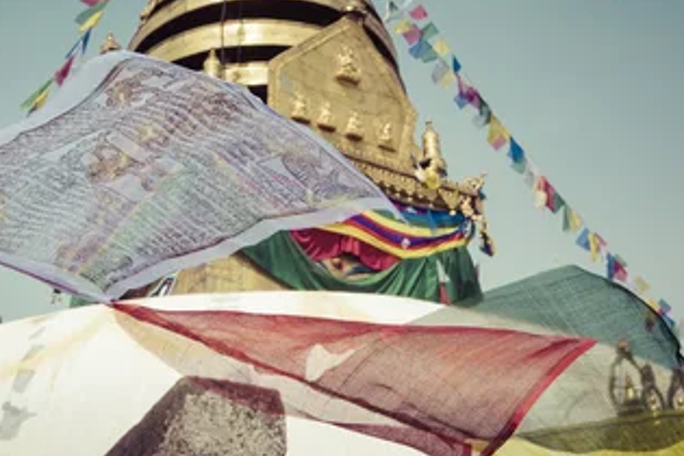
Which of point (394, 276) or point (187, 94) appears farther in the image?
point (394, 276)

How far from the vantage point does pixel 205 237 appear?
3.13 meters

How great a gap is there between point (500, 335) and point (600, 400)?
372mm

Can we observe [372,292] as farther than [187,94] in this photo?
Yes

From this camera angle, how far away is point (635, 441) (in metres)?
3.07

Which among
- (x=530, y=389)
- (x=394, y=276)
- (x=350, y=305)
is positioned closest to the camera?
(x=530, y=389)

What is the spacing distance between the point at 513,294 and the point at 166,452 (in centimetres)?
122

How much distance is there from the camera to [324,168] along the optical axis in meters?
3.28

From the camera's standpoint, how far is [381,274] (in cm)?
1053

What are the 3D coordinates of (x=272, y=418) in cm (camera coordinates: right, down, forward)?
(-20, 53, 286)

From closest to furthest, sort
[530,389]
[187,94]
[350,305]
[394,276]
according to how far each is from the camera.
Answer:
[530,389]
[187,94]
[350,305]
[394,276]

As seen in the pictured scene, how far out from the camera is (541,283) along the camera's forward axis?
3.36 metres

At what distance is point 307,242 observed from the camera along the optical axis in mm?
10304

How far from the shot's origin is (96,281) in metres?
3.07

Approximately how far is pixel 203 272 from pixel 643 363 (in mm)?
6869

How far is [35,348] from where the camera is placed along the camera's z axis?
25.3 ft

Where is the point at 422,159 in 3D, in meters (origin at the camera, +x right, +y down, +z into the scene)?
(0.95, -0.82, 12.21)

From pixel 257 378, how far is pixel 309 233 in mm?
7340

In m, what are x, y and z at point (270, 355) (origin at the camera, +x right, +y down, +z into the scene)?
(-0.21, 0.36, 2.92)

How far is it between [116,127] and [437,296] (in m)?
7.81

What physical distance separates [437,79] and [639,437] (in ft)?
30.4

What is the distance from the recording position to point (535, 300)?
3.29 metres

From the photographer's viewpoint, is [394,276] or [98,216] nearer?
[98,216]
